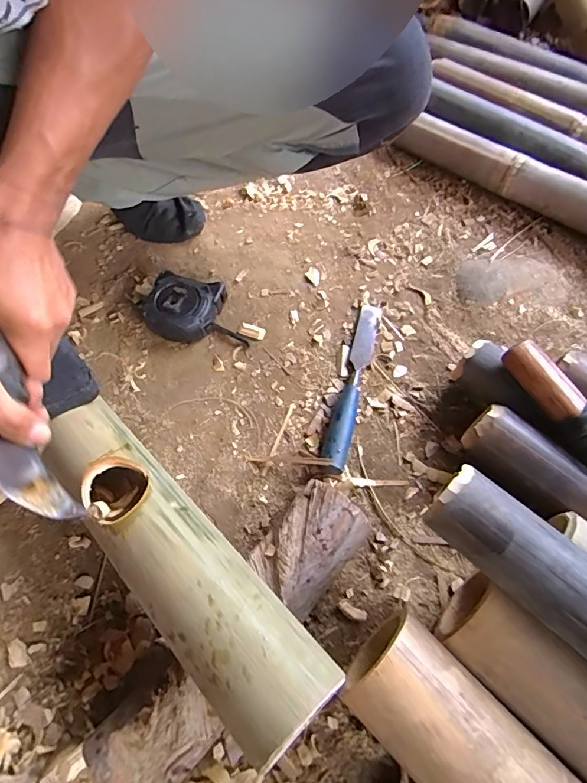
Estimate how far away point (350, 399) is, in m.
0.48
